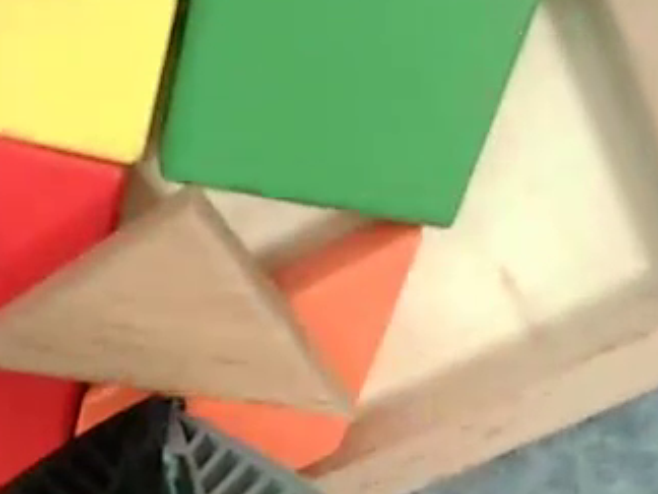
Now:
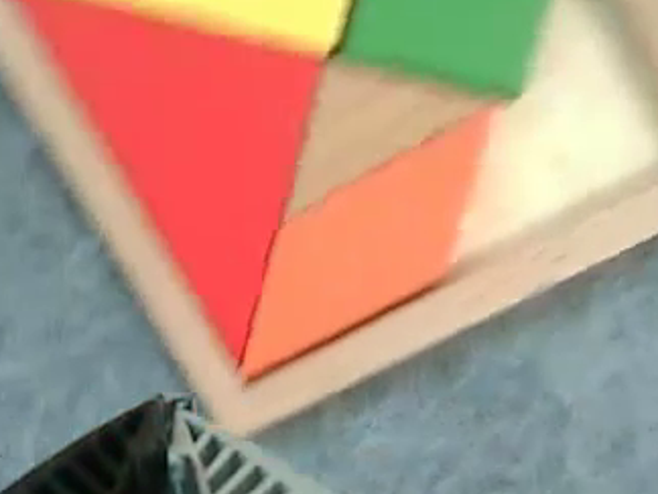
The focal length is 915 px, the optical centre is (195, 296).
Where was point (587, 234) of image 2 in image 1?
[536, 399]
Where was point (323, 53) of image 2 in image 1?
[126, 166]
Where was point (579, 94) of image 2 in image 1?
[539, 190]
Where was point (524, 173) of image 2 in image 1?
[448, 302]
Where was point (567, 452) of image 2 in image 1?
out of view
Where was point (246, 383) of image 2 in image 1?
out of view
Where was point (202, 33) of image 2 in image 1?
out of view
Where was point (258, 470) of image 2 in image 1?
on the gripper
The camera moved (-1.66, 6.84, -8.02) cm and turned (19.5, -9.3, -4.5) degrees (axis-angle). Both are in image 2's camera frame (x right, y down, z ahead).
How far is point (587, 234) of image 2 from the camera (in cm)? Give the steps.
Same point in image 1: (536, 399)
Lens distortion: small
Corrected for the turn = (536, 399) rotated by (-19.5, 9.3, 4.5) degrees = (747, 806)
Parallax in y = 806 - 234 = 572 px
Pixels from centre = 806 - 296 = 510 px
Depth = (focal length * move down - pixels from centre * move ahead) / parallax = (915 * 6.84 - 510 * (-8.02)) / 572 = (6258.6 - (-4090.2)) / 572 = 10348.8 / 572 = 18.1 cm
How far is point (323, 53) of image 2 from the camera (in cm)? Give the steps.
Same point in image 1: (126, 166)
Lens distortion: small
Corrected for the turn = (126, 166) rotated by (-19.5, 9.3, 4.5) degrees = (274, 482)
Parallax in y = 482 - 53 = 429 px
Pixels from centre = 482 - 296 = 186 px
Depth = (focal length * move down - pixels from centre * move ahead) / parallax = (915 * 6.84 - 186 * (-8.02)) / 429 = (6258.6 - (-1491.72)) / 429 = 7750.32 / 429 = 18.1 cm
